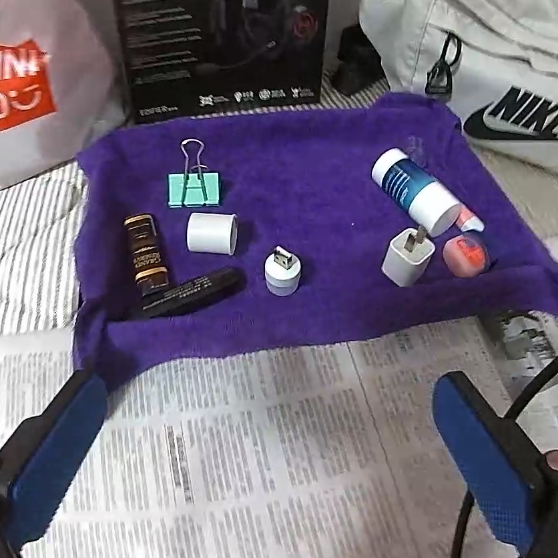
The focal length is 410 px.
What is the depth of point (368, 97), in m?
0.459
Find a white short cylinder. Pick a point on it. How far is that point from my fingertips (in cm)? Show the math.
Where the fingertips would meet: pixel (269, 366), depth ≈ 13.1 cm
White short cylinder: pixel (211, 233), depth ≈ 28.0 cm
Forward = object depth - fingertip depth = 28.0 - 13.1 = 14.9 cm
Right of the fingertips ≈ -4.0 cm
Down from the fingertips ≈ -5.2 cm
Straight-line distance = √(forward² + right² + down²) = √(14.9² + (-4.0)² + (-5.2)²) = 16.3 cm
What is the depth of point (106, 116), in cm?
38.4
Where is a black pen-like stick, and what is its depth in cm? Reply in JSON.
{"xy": [197, 294], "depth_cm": 26.2}
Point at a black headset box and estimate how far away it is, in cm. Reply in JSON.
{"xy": [220, 10], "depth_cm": 33.3}
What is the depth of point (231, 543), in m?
0.181
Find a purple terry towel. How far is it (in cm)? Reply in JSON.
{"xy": [317, 197], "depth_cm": 33.7}
